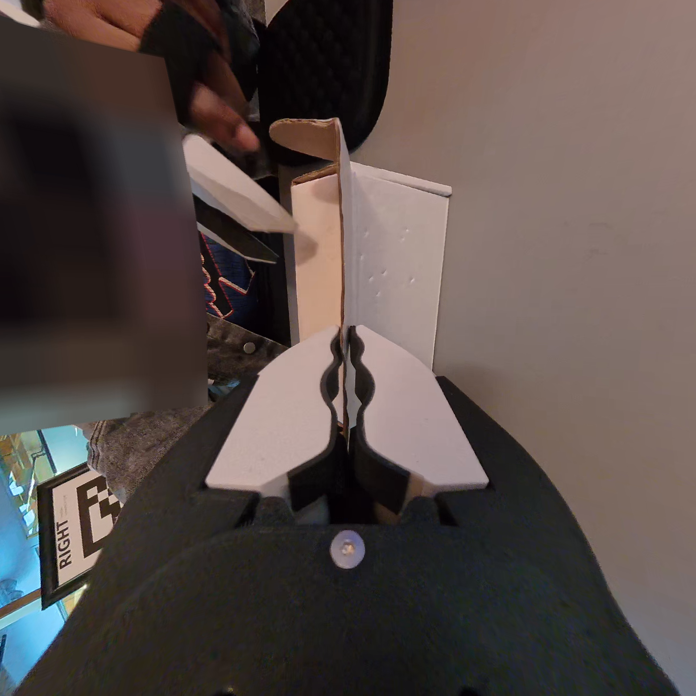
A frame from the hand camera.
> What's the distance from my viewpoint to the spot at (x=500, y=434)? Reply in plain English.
It's about 7.6cm away.
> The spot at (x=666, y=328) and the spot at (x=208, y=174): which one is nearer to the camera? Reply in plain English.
That's the spot at (x=208, y=174).
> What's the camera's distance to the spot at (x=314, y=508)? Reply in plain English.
I'd estimate 27.1cm.
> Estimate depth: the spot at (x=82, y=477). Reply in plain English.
Somewhere near 65.9cm.
